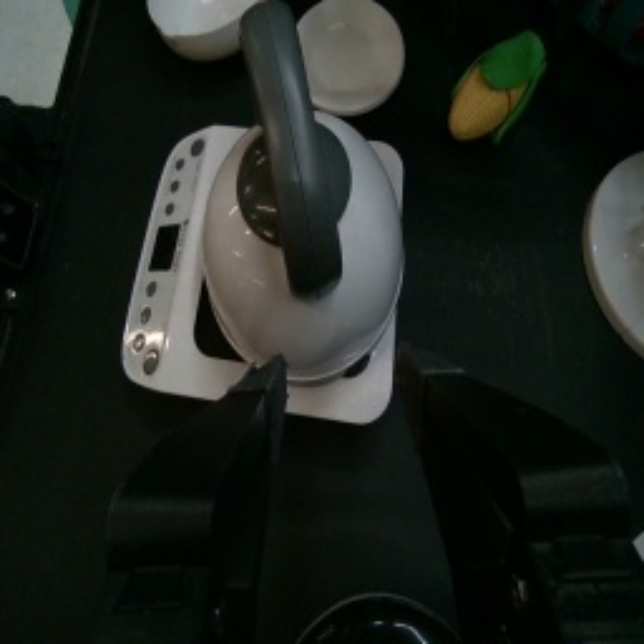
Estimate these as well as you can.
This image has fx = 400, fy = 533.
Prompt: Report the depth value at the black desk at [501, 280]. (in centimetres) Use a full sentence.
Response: Relative to the camera, the black desk at [501, 280] sits at a depth of 28.9 cm.

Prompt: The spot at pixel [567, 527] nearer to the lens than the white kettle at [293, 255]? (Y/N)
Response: Y

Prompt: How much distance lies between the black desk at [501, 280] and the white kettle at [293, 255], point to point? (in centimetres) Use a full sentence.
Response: In the real scene, the black desk at [501, 280] and the white kettle at [293, 255] are separated by 20.1 cm, point to point.

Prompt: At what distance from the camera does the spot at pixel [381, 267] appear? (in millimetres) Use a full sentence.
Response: The depth of the spot at pixel [381, 267] is 188 mm.

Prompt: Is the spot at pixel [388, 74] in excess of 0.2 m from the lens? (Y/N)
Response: Y

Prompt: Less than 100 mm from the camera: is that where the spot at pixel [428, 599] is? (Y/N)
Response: N

